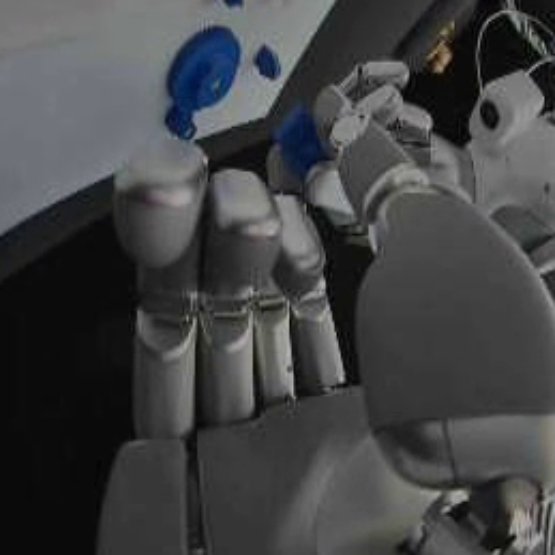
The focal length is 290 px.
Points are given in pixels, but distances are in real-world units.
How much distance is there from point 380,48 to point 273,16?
0.381 meters

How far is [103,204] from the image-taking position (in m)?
0.239

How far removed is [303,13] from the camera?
0.226m

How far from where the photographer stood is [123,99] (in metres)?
0.165

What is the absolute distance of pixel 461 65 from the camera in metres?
1.827

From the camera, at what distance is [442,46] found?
1.465 meters

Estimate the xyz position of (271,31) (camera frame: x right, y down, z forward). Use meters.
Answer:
(-0.013, -0.172, 0.218)

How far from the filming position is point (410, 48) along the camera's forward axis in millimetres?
1131

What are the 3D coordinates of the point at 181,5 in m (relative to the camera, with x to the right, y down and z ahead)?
(-0.065, -0.124, 0.138)

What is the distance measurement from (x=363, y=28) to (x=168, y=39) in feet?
1.069

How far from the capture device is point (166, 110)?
206 millimetres

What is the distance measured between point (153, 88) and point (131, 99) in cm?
1.7

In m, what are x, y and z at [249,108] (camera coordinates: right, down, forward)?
(-0.036, -0.150, 0.304)

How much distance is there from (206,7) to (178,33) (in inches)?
0.88

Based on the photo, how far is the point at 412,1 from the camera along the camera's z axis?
372mm

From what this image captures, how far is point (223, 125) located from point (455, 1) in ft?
4.653

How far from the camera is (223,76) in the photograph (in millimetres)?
196
